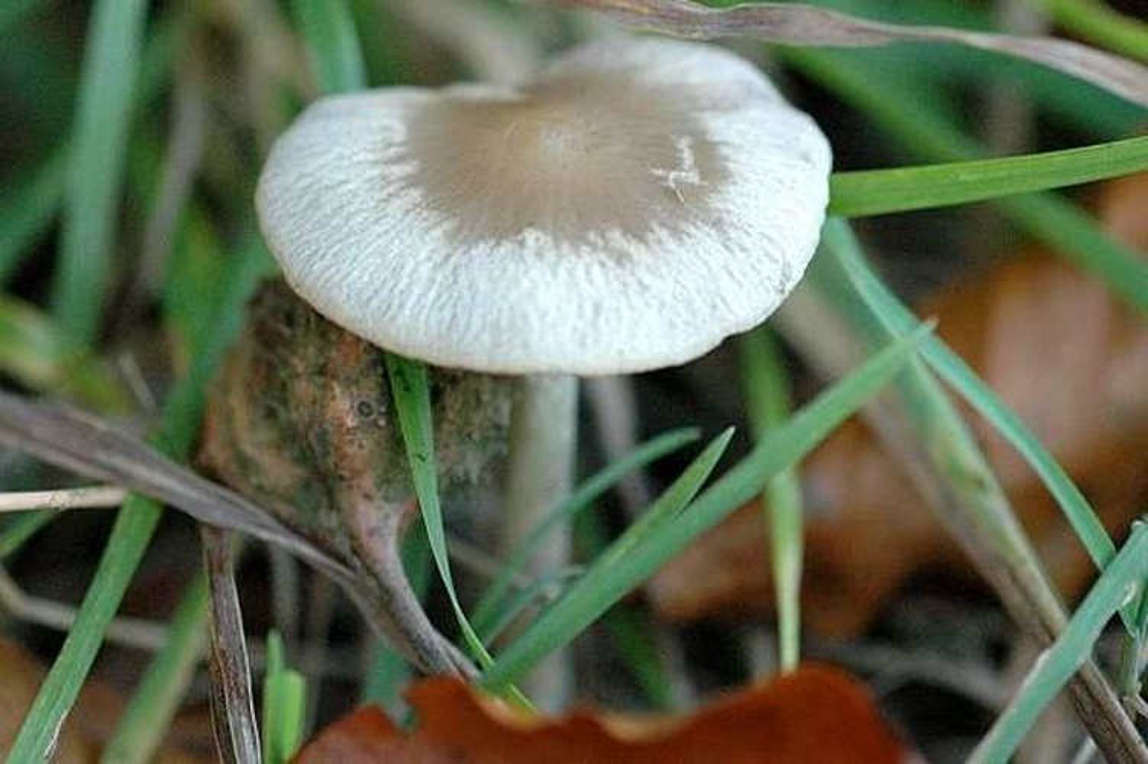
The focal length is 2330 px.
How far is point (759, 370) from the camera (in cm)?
19.1
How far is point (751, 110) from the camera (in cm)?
16.1
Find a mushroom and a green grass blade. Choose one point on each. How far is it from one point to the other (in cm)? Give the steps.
Mushroom: at (550, 222), depth: about 14.7 cm
Green grass blade: at (696, 515), depth: about 14.8 cm
Gap across the image: about 2.1 cm
Depth gap = 14.8 - 14.7 = 0.1 cm
Distance = sqrt(gap across the image^2 + depth gap^2) = sqrt(2.1^2 + 0.1^2) = 2.1 cm
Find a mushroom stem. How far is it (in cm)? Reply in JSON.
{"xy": [542, 494], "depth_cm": 17.6}
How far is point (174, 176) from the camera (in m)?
0.205
